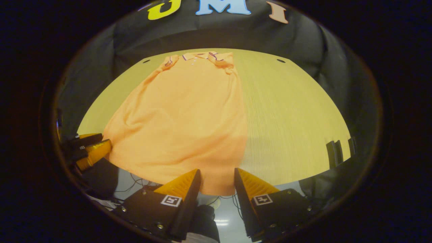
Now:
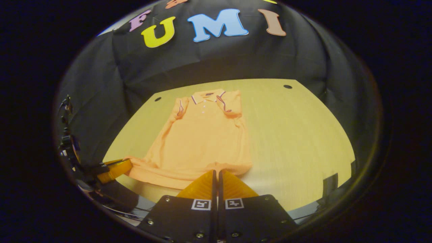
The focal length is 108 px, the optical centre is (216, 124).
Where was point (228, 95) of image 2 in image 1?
[221, 55]
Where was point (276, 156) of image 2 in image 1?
[272, 104]
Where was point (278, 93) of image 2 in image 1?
[272, 64]
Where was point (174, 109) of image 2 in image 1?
[163, 63]
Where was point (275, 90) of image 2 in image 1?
[269, 61]
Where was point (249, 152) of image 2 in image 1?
[241, 95]
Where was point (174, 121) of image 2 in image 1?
[160, 71]
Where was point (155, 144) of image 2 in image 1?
[135, 91]
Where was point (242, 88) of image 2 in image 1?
[235, 54]
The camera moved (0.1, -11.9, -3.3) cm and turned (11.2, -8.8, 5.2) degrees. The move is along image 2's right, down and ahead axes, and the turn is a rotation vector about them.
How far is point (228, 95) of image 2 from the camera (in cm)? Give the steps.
Match in image 1: (221, 55)
Lens distortion: too large to triangulate
Depth by eye ≈ 48.1 cm
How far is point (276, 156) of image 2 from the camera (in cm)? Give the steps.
Match in image 1: (272, 104)
Lens distortion: too large to triangulate
Depth by eye ≈ 23.6 cm
